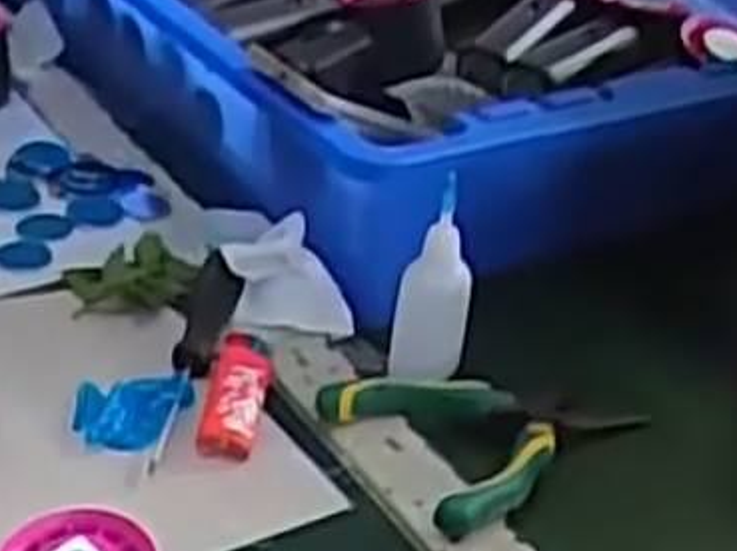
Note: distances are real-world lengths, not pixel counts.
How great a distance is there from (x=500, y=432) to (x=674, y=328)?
16.1cm

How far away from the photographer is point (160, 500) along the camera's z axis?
62.9 centimetres

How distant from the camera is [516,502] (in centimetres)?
63.8

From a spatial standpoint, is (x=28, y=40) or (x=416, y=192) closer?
(x=416, y=192)

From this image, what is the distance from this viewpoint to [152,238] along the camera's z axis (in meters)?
0.786

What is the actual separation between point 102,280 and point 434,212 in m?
0.173

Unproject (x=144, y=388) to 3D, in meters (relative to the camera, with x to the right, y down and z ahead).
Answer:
(-0.101, 0.051, 0.674)

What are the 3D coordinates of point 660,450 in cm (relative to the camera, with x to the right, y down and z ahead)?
(13.6, 8.2, 71.8)

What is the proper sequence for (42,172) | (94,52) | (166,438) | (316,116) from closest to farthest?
(166,438) → (316,116) → (42,172) → (94,52)

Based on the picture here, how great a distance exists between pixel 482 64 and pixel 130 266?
259 mm

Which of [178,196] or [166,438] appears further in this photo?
[178,196]

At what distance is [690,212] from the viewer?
0.911 metres

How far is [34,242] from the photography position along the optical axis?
79.3 cm

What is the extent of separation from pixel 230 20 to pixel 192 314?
27.9 cm

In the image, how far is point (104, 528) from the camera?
0.525 metres

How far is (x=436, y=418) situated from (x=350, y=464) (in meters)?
0.053

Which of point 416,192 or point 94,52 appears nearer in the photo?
point 416,192

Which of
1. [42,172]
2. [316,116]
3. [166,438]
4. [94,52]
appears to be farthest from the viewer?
[94,52]

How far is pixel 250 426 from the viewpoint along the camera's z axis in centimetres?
67.0

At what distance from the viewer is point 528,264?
2.743 feet

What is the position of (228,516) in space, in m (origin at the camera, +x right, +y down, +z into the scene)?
(-0.058, 0.100, 0.625)

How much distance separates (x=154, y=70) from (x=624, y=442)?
370 millimetres

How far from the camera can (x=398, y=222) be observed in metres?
0.713
